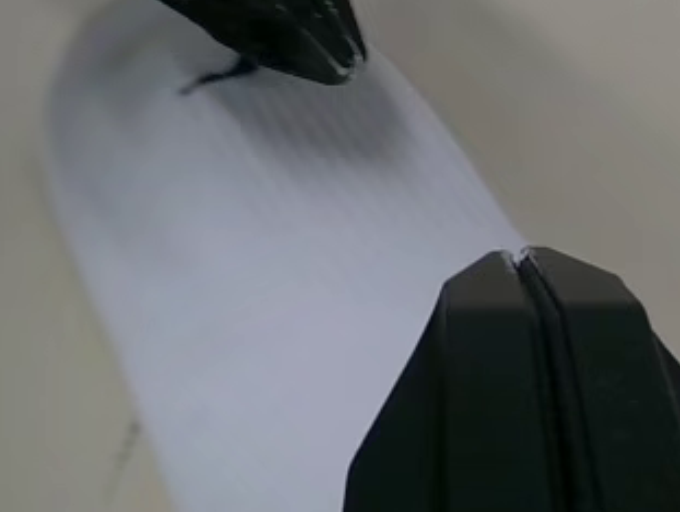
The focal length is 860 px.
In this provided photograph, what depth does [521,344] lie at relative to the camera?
0.232 feet

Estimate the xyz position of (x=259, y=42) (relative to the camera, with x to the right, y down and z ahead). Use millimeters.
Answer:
(-17, -46, 187)

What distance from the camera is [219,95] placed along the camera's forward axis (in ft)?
0.715

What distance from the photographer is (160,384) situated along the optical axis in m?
0.171

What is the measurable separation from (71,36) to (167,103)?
51 mm

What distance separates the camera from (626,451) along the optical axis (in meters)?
0.061

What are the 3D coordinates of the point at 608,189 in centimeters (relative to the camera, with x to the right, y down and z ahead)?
(5.6, -1.4, 17.4)

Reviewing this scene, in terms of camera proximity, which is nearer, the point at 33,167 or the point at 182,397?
the point at 182,397

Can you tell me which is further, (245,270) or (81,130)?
(81,130)

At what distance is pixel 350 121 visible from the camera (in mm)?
201

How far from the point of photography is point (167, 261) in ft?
0.622

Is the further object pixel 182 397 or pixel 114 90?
pixel 114 90

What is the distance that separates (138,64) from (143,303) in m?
0.080

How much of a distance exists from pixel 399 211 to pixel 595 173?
0.140 feet

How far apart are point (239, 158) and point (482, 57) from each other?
0.064m

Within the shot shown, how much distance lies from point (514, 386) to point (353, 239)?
11.3 cm

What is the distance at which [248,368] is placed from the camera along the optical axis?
16.7cm

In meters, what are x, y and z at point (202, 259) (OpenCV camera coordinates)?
(-0.029, 0.000, 0.187)

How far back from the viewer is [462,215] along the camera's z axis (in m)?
0.177

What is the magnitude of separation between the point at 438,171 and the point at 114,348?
0.076 meters

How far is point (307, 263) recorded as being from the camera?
179 mm
